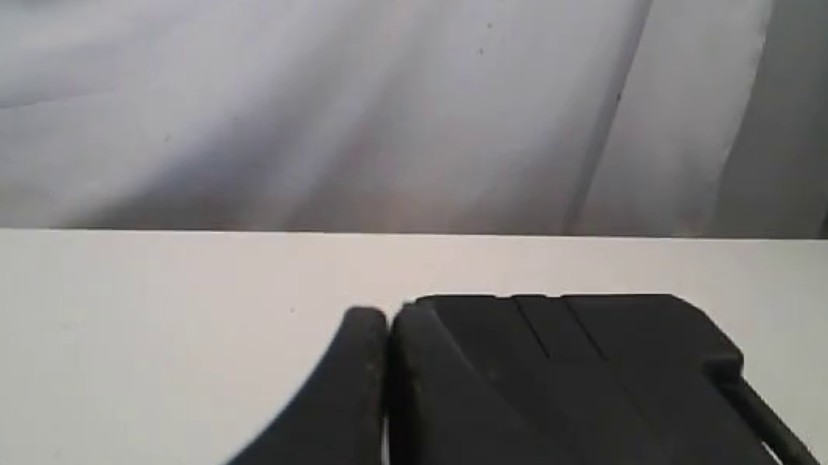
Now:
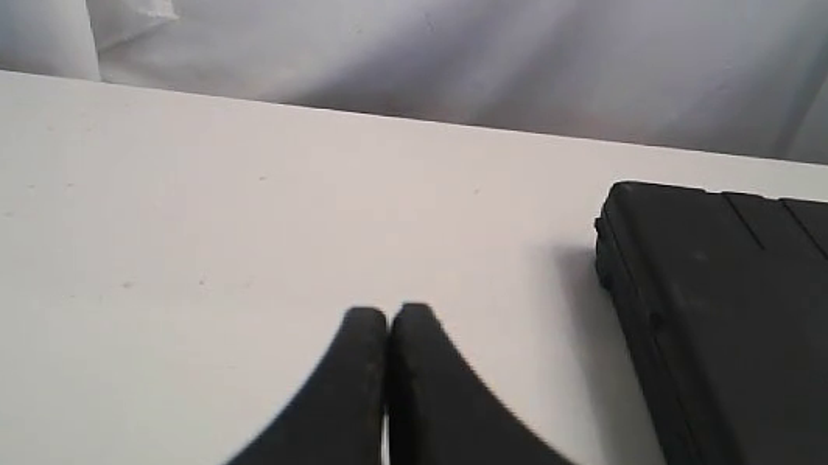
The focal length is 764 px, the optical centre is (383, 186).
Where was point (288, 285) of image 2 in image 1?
[90, 458]
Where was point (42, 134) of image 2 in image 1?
out of view
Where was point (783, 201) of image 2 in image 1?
[565, 298]
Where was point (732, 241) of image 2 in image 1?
[521, 352]
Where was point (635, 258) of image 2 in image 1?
hidden
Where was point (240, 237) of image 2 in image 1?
[35, 404]
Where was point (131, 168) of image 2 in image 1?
out of view
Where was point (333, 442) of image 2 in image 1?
on the gripper
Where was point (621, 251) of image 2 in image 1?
hidden
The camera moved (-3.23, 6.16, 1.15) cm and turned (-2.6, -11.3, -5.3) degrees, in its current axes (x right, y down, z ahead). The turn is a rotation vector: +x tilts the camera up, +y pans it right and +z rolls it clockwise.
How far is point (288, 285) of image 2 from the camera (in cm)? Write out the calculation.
In image 1: (90, 458)
Lens distortion: small
With the camera's turn undone = (90, 458) rotated by (2.6, 11.3, 5.3) degrees = (235, 386)
Parallax in y = 386 - 285 = 101 px
Pixels from centre = 386 - 186 = 200 px
Depth = (focal length × move down - pixels from centre × move ahead) / parallax = (764 × 6.16 - 200 × 1.15) / 101 = (4706.24 - 230) / 101 = 4476.24 / 101 = 44.3 cm
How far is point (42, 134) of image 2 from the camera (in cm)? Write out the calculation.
In image 1: out of view, so can't triangulate
Estimated depth ≈ 59.2 cm
